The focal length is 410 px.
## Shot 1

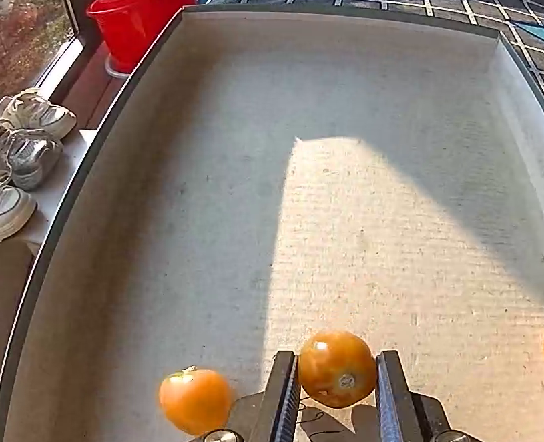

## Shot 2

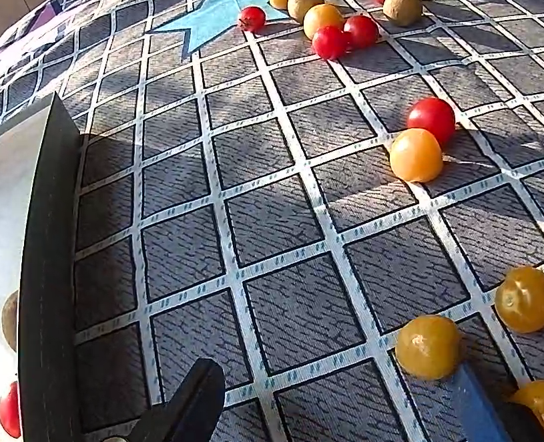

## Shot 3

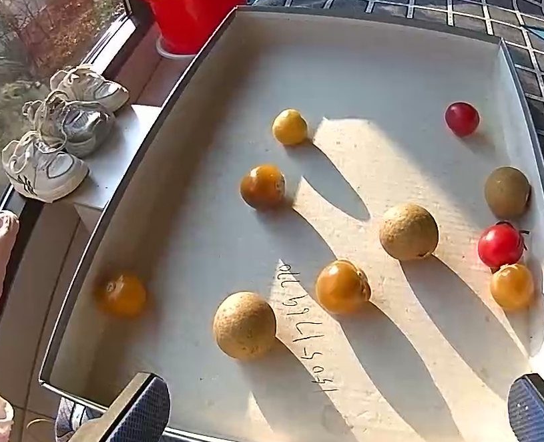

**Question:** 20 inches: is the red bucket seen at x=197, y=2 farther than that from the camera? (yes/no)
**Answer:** Yes

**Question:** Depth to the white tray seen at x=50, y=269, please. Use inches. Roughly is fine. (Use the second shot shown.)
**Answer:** 6 inches

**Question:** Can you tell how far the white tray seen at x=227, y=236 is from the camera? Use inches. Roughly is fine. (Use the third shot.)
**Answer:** 8 inches

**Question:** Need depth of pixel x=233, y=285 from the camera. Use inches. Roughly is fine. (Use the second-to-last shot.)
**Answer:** 6 inches

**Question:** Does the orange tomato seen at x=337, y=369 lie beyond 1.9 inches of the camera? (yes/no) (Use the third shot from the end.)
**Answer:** Yes

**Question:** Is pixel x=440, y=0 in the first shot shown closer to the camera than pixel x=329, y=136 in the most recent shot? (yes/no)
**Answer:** No

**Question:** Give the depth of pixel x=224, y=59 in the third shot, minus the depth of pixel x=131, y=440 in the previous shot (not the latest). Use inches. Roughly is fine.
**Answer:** 8 inches

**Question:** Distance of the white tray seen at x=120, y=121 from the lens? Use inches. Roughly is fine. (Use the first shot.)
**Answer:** 7 inches

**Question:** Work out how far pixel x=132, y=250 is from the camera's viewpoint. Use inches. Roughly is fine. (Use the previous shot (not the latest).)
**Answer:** 7 inches

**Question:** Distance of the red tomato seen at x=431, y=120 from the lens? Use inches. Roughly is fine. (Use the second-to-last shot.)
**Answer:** 6 inches

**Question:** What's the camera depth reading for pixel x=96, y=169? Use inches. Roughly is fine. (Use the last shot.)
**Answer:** 31 inches

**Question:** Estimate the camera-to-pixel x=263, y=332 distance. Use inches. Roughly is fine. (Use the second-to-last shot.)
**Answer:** 5 inches

